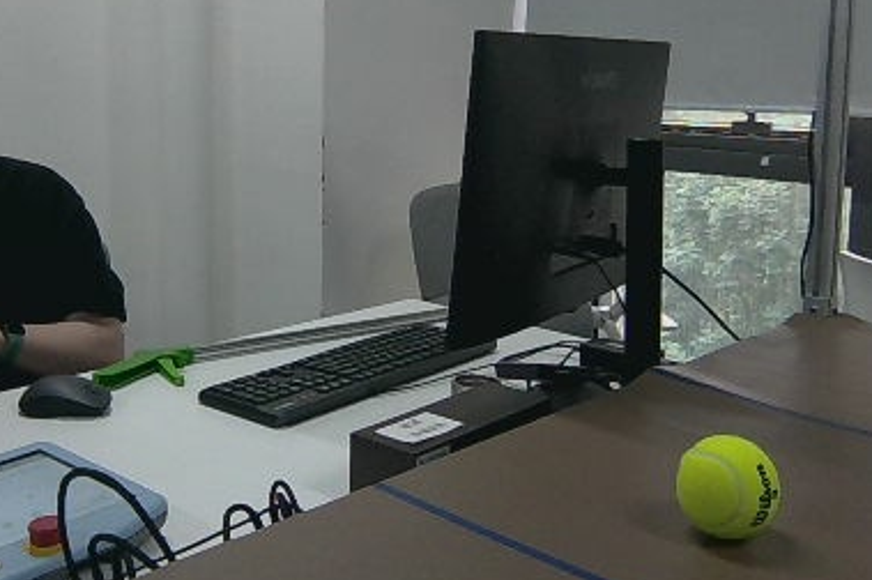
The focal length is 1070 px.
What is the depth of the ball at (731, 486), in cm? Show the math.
Actual span ~ 6.6 cm
Endpoints: (677, 486), (781, 486)
Apparent span = 781 - 677 = 104 px
Distance = focal length * actual span / apparent span = 1070 * 6.6 / 104 = 67.9 cm
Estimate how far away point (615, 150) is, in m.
1.293
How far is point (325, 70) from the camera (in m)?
2.450
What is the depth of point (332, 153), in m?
2.492
